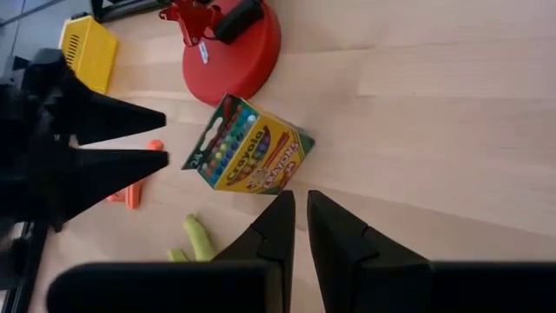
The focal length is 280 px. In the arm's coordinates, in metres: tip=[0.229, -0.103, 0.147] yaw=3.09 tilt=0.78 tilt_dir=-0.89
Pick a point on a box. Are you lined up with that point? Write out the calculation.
Box: pixel (248, 156)
Going straight down, the gripper lands at: (394, 206)
Offset right in the picture ≈ -0.090 m
Offset up in the picture ≈ 0.039 m
Picture right, in the arm's axes = (cos(yaw), sin(yaw)) = (cos(3.09), sin(3.09)) = (-0.999, 0.052)
Picture up, in the arm's axes = (-sin(yaw), cos(yaw)) = (-0.052, -0.999)
Move = offset right * picture right + offset up * picture up = -0.090 * (-0.999, 0.052) + 0.039 * (-0.052, -0.999) = (0.088, -0.044) m
New position = tip + move = (0.229, -0.103) + (0.088, -0.044) = (0.317, -0.147) m
Length of the move = sqrt(0.088^2 + (-0.044)^2) = 0.098 m
Lined up (within 0.02 m)? 0.098 >= 0.02, so no
